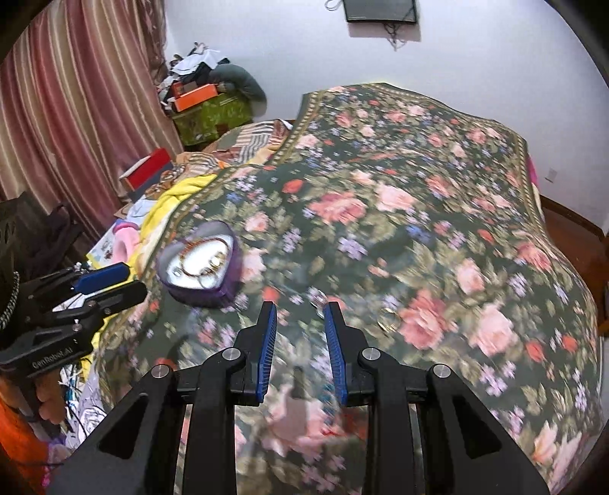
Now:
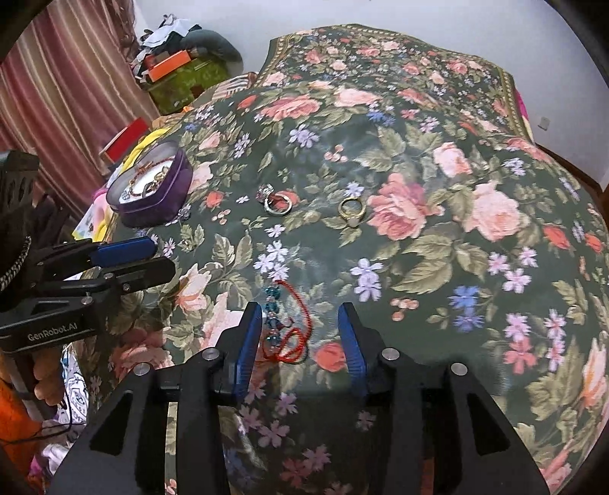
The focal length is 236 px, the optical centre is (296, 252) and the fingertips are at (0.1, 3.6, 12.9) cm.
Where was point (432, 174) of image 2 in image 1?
[452, 291]
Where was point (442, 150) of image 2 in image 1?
[463, 268]
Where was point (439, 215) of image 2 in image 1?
[453, 331]
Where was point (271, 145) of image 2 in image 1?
[323, 249]
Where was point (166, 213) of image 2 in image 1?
[222, 299]
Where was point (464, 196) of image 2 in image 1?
[474, 315]
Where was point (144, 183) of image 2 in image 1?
[197, 265]
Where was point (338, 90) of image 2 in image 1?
[379, 188]
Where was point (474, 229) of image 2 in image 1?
[476, 346]
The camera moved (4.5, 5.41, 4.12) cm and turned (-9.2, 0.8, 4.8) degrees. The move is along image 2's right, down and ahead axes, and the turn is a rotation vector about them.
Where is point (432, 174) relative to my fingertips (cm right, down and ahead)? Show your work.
Match in image 1: (452, 291)
Lens distortion: too large to triangulate
Depth by eye ≈ 15.3 cm
Right of the camera ≈ 10.4 cm
Down from the camera ≈ -6.0 cm
From the fingertips = (right, down, depth) - fingertips = (10.4, -6.0, 15.3) - (0.1, 3.6, 12.9) = (10.3, -9.6, 2.4) cm
Is that point where the fingertips would close? no
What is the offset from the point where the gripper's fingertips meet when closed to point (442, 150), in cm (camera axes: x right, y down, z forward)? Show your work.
Match in image 1: (463, 268)
Lens distortion: too large to triangulate
Depth by eye ≈ 15.3 cm
Right of the camera ≈ 12.0 cm
Down from the camera ≈ -8.3 cm
From the fingertips = (right, down, depth) - fingertips = (12.0, -8.3, 15.3) - (0.1, 3.6, 12.9) = (11.9, -11.9, 2.4) cm
Is that point where the fingertips would close? no
